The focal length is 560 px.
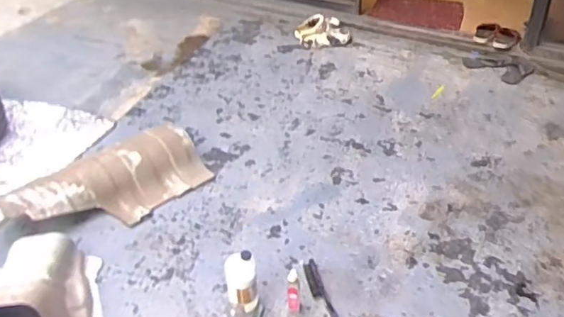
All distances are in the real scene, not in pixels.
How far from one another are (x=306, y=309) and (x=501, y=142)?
110.1 centimetres

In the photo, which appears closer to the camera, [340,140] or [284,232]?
[284,232]

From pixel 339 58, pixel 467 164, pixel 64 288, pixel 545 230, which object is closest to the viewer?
pixel 64 288

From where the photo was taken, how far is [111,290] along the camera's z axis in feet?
5.700

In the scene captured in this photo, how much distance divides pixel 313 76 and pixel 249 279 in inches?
50.10

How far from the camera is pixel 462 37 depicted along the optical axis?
2750 millimetres

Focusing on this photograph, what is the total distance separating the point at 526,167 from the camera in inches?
81.15

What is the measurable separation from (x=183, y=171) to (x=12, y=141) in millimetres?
647

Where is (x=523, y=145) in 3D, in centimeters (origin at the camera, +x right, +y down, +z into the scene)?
(97.6, -5.2, 214.5)

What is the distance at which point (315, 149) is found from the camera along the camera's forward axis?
87.10 inches

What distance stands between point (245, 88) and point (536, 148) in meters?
1.283

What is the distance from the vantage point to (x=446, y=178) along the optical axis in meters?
2.026

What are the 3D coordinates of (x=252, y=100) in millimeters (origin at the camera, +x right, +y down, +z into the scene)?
(-122, -256, 2479)

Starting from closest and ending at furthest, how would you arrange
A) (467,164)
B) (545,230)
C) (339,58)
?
(545,230)
(467,164)
(339,58)

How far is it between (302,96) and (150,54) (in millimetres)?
780

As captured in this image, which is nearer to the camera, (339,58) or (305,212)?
(305,212)

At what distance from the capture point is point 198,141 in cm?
224.3

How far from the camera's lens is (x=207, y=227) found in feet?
6.270

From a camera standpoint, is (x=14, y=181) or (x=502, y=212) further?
(x=14, y=181)

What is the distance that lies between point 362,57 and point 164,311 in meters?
1.568

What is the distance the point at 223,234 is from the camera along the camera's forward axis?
1882 mm

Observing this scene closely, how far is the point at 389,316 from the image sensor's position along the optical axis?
5.227 ft

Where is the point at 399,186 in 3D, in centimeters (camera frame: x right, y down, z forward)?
(43.2, 10.4, 200.2)
